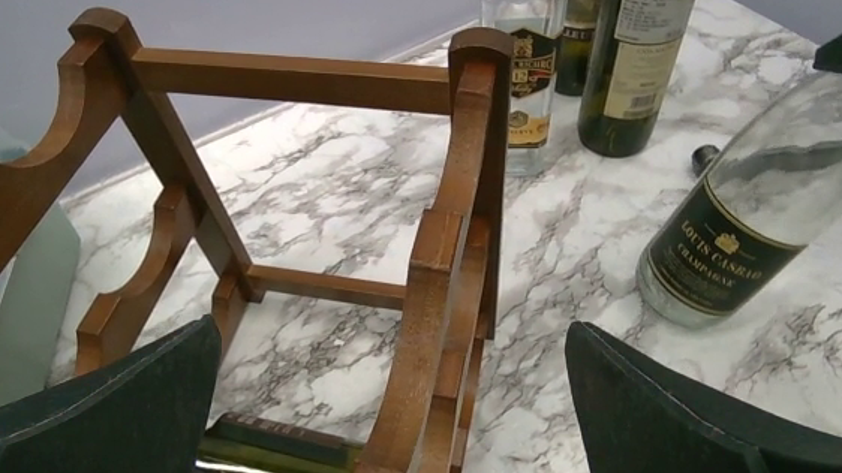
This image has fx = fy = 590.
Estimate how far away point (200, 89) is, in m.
0.322
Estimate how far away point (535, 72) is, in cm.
48.0
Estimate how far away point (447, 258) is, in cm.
20.6
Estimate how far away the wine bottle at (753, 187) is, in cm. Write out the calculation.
Actual size ≈ 7.6 cm
Edges: (720, 154), (808, 242)
Size in pixels = sqrt((808 - 720)^2 + (242 - 154)^2) = 124 px
Depth = focal length * actual size / size in pixels = 590 * 7.6 / 124 = 36.2 cm
